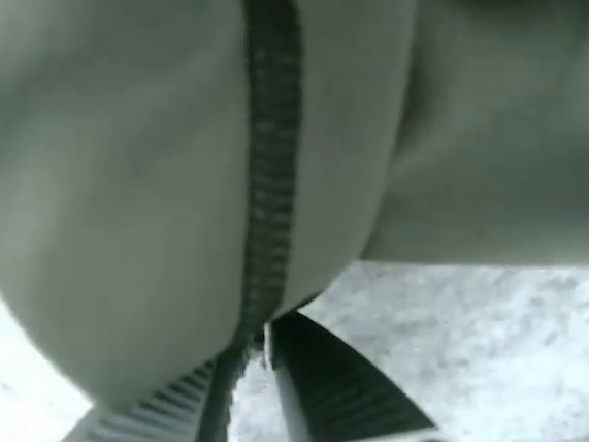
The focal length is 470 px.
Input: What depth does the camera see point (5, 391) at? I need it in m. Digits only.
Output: 0.151
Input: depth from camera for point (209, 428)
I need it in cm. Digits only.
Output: 8.4
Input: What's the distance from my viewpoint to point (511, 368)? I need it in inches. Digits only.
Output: 6.5
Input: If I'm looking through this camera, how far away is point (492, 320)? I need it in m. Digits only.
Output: 0.138
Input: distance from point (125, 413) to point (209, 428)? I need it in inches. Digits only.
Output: 0.6
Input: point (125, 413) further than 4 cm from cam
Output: Yep
